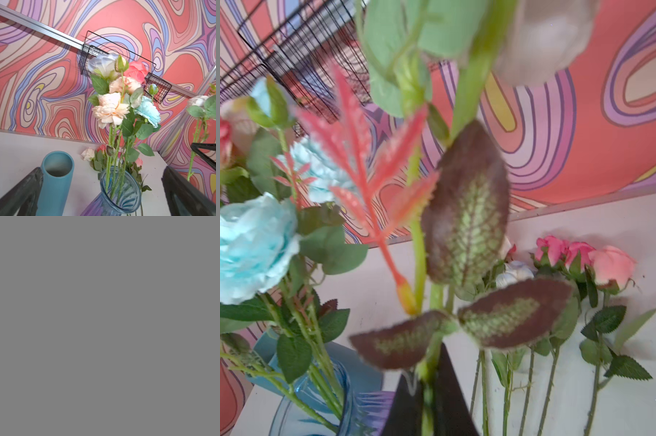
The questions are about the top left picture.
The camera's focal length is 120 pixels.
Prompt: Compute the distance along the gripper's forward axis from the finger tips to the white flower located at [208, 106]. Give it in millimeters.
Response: 247

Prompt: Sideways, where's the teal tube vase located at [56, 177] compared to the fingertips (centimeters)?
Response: 8.8 to the left

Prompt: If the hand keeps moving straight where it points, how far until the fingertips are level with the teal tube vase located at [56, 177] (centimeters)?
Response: 9.6

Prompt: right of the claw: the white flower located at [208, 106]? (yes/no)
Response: yes

